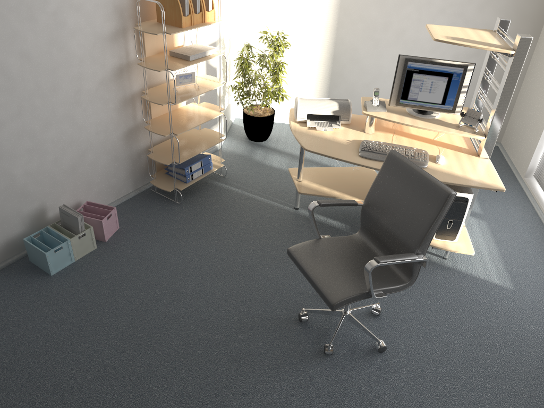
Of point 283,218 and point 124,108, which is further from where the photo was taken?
point 283,218

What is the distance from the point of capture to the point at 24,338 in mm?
2720

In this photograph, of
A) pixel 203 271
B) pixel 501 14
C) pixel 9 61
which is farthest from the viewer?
pixel 501 14

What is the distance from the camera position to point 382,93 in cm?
507

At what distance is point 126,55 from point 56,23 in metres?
0.59

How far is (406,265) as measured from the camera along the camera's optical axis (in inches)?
100

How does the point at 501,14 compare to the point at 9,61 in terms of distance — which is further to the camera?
the point at 501,14

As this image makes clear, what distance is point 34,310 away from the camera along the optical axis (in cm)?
289

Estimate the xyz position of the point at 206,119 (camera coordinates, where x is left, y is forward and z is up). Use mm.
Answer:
(534, 3835, 685)

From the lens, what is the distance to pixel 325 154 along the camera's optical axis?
3232mm

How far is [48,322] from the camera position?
2.82 meters

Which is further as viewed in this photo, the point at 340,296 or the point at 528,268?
the point at 528,268

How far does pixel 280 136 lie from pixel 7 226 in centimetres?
283

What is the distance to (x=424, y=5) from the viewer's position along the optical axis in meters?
4.54

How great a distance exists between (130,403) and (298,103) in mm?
2334

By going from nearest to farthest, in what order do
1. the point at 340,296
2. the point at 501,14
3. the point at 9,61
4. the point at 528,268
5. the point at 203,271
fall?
the point at 340,296 → the point at 9,61 → the point at 203,271 → the point at 528,268 → the point at 501,14

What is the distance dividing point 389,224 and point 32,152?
2.32 m

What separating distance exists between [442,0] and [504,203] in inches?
79.1

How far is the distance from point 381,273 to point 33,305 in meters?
2.12

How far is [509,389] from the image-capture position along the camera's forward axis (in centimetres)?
261

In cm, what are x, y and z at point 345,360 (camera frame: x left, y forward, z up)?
(-42, 271, -90)

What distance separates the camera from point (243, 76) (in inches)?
180

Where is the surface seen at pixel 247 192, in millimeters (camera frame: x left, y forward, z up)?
(212, 4138, 105)
